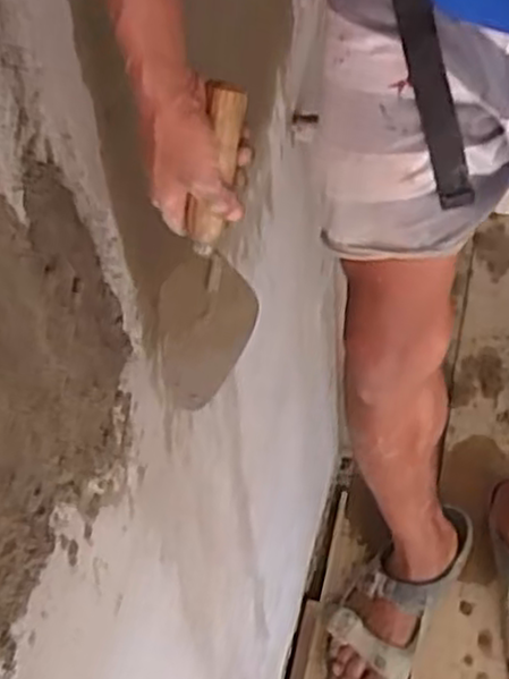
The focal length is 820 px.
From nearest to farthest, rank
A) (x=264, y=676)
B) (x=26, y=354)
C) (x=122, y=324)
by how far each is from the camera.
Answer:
(x=26, y=354) → (x=122, y=324) → (x=264, y=676)

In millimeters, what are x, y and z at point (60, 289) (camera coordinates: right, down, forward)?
(-211, -55, 911)

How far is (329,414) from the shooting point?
2.84 metres

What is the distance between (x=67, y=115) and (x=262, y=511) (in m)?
1.41

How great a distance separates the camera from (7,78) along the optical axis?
779 millimetres

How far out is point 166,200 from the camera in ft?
2.06

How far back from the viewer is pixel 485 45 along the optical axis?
0.53 m

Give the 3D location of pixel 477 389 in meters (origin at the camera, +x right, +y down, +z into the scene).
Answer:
(0.324, 0.072, 1.168)

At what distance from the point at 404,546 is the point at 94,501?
40.9 cm

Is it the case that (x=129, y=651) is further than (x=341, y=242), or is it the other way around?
(x=129, y=651)

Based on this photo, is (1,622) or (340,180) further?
(1,622)

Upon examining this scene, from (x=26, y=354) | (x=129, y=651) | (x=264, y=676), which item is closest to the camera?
(x=26, y=354)

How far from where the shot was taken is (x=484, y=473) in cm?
108.0

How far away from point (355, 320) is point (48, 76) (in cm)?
42.8

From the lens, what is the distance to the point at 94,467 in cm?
106.0

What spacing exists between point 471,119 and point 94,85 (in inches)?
19.86

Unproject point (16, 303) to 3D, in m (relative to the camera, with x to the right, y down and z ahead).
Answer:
(-0.236, -0.036, 0.831)

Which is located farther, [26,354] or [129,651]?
[129,651]

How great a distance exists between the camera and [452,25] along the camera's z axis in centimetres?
51.7

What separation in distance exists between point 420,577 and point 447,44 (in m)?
0.61

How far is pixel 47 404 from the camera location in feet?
3.01

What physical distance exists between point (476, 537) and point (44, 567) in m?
0.52

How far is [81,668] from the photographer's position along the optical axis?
109.2 centimetres
